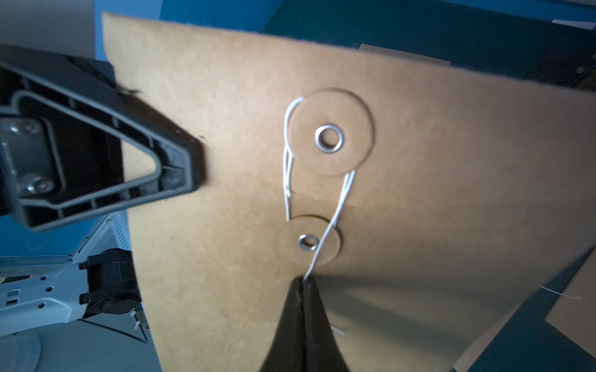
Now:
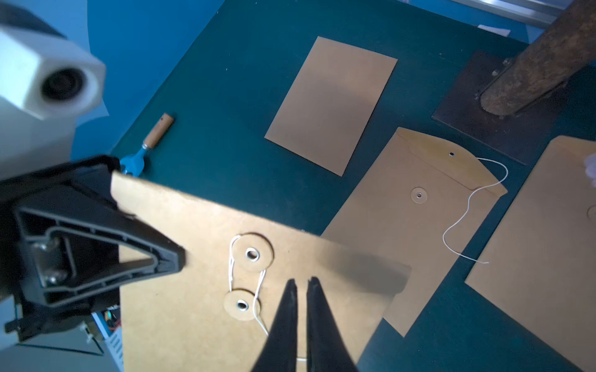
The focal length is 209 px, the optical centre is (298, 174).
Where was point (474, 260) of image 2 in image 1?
[559, 294]
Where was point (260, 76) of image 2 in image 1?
hidden
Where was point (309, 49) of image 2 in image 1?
hidden
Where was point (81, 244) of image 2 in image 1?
moved
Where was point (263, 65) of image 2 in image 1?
hidden
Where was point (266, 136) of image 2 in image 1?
hidden
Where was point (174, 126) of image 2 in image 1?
hidden
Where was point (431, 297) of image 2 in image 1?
[498, 333]
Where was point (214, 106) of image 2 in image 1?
hidden
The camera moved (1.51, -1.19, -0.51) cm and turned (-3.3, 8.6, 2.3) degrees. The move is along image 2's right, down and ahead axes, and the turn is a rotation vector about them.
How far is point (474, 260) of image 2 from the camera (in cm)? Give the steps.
Same point in image 1: (559, 294)
Lens distortion: small, but non-square pixels can throw off triangulation
Depth by eye ≈ 29.8 cm
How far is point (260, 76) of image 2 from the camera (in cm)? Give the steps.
Same point in image 1: hidden, so can't triangulate
Depth by eye ≈ 46.9 cm
